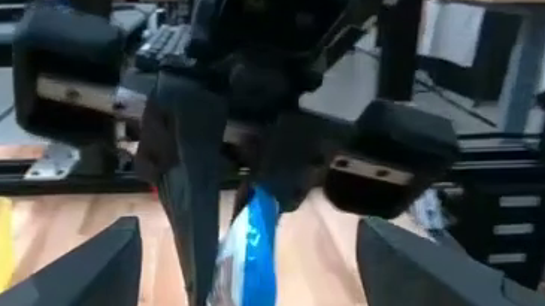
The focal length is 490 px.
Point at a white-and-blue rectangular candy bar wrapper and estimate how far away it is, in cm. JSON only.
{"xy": [241, 302], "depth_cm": 14.8}
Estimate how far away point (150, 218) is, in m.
0.530
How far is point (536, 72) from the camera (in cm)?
207.0
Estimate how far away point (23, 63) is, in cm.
18.4
